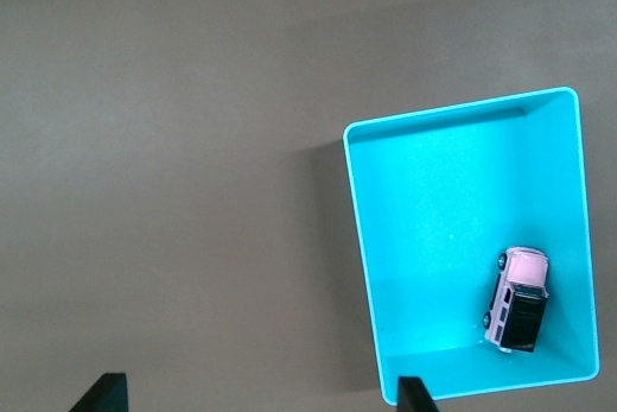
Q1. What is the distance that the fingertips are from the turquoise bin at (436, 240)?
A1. 41.5 cm.

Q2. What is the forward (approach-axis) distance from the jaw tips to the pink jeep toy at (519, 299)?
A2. 31.5 cm.

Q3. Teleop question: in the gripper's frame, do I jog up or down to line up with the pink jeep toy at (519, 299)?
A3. Down.

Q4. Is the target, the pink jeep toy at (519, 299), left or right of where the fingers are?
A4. Right.

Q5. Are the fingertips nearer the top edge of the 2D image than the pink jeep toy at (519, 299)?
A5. No.

